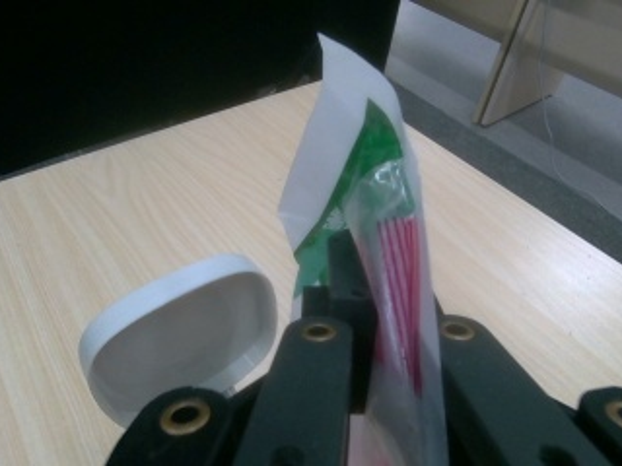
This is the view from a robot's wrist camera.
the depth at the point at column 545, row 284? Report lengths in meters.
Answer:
Looks like 0.38 meters.
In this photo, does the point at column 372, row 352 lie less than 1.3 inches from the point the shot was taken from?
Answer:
no
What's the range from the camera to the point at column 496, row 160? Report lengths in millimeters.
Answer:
Looks like 1529 millimeters.
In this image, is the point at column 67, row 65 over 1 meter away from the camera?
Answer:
no
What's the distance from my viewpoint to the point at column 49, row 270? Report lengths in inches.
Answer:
Close to 14 inches.
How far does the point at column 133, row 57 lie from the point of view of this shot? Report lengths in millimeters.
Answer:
Depth: 674 millimeters.
